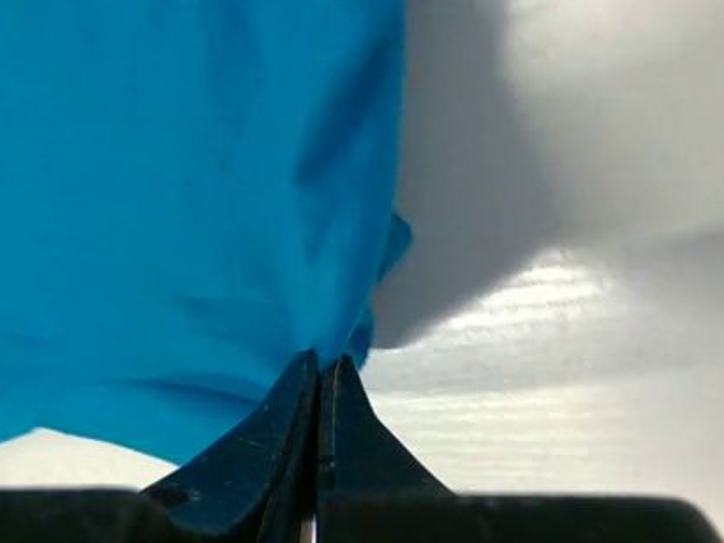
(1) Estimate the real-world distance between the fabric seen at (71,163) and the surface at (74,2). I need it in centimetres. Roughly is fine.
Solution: 5
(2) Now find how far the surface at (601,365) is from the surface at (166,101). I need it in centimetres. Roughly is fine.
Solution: 15
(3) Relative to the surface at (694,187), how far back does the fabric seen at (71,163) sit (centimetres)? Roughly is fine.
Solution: 7
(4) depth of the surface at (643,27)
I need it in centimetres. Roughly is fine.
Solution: 16
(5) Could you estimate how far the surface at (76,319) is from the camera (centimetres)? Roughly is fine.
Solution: 25
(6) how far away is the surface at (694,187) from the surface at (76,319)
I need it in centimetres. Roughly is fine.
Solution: 21
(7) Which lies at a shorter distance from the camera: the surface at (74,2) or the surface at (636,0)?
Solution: surface at (636,0)
